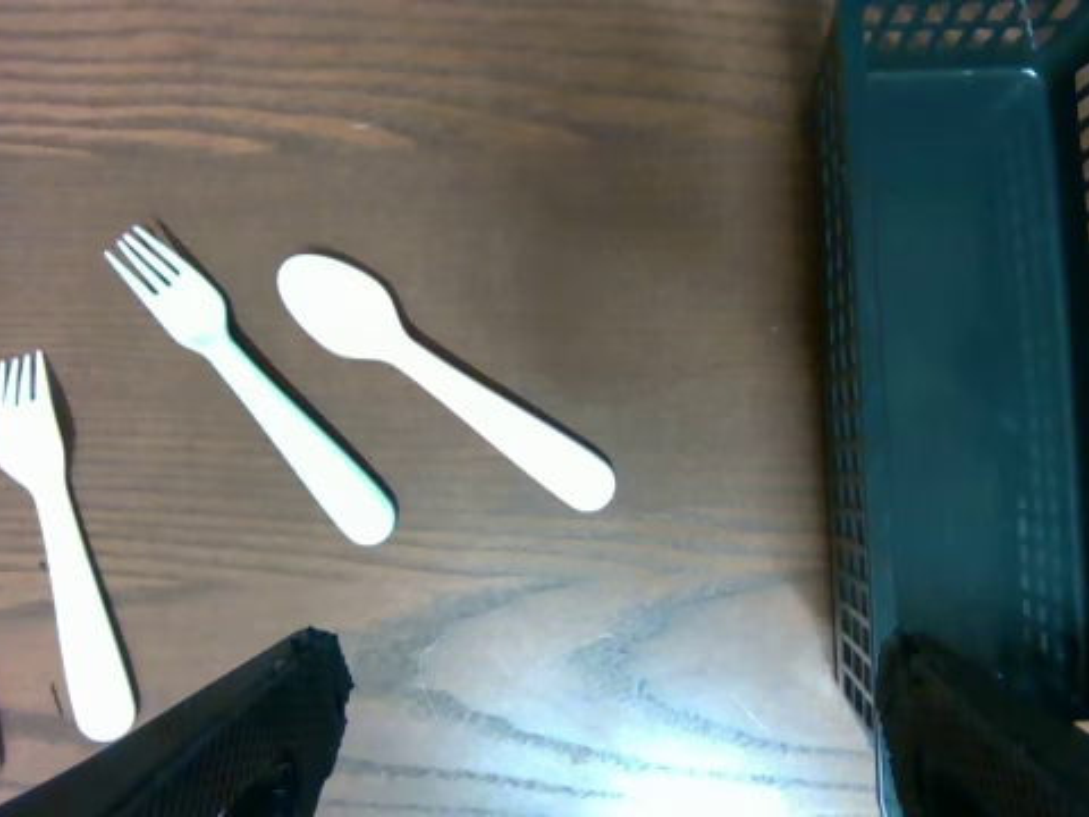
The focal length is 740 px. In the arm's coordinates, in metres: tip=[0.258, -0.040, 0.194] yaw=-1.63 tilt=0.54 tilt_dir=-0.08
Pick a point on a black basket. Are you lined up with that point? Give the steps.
Black basket: pixel (1069, 518)
Where the gripper would land: (594, 536)
Gap right in the picture ≈ 0.193 m
Gap up in the picture ≈ 0.008 m
Picture right, in the arm's axes = (cos(yaw), sin(yaw)) = (cos(-1.63), sin(-1.63)) = (-0.059, -0.998)
Picture up, in the arm's axes = (-sin(yaw), cos(yaw)) = (0.998, -0.059)
Move = gap right × picture right + gap up × picture up = 0.193 × (-0.059, -0.998) + 0.008 × (0.998, -0.059) = (-0.003, -0.193) m
Target = tip + move = (0.258, -0.040) + (-0.003, -0.193) = (0.255, -0.233) m
Distance to move = √((-0.003)² + (-0.193)²) = 0.193 m
Lined up (within 0.02 m)? 0.193 ≥ 0.02, so no
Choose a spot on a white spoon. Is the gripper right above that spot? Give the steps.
White spoon: pixel (339, 302)
Where the gripper would land: (594, 536)
Gap right in the picture ≈ -0.106 m
Gap up in the picture ≈ 0.095 m
Picture right, in the arm's axes = (cos(yaw), sin(yaw)) = (cos(-1.63), sin(-1.63)) = (-0.059, -0.998)
Picture up, in the arm's axes = (-sin(yaw), cos(yaw)) = (0.998, -0.059)
Move = gap right × picture right + gap up × picture up = -0.106 × (-0.059, -0.998) + 0.095 × (0.998, -0.059) = (0.101, 0.100) m
Target = tip + move = (0.258, -0.040) + (0.101, 0.100) = (0.359, 0.060) m
Distance to move = √(0.101² + 0.100²) = 0.142 m
Lined up (within 0.02 m)? 0.142 ≥ 0.02, so no
